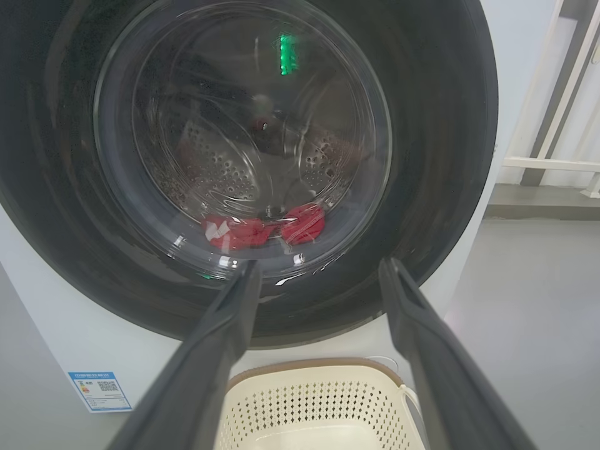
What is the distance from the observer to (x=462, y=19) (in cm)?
24.2

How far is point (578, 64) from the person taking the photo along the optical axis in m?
1.113

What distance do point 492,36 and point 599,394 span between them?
84.6cm

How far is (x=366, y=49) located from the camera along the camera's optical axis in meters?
0.298

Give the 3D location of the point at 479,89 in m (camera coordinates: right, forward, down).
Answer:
(0.163, 0.267, -0.123)

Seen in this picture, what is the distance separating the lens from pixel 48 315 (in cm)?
40.5

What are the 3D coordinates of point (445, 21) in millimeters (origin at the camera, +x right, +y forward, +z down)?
(122, 249, -171)

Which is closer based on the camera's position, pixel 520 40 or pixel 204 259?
pixel 520 40

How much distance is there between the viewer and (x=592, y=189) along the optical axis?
1.260 meters

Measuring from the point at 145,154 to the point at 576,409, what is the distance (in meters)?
0.951

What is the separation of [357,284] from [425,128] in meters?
0.213

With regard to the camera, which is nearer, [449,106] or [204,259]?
[449,106]

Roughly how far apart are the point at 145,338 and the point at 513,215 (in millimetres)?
1447

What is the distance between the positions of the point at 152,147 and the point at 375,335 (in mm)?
404

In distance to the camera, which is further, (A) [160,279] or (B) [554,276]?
(B) [554,276]

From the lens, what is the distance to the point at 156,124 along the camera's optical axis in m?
0.357

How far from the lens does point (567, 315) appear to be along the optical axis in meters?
0.854

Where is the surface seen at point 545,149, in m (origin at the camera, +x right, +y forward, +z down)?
(1.078, 1.254, -0.333)

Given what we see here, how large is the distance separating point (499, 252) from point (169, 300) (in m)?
1.201

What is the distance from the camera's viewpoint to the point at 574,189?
4.371ft

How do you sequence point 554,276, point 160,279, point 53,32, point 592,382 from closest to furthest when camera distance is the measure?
point 53,32 → point 160,279 → point 592,382 → point 554,276

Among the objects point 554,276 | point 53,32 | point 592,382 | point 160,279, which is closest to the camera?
point 53,32

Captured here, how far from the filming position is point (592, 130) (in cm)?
120.7
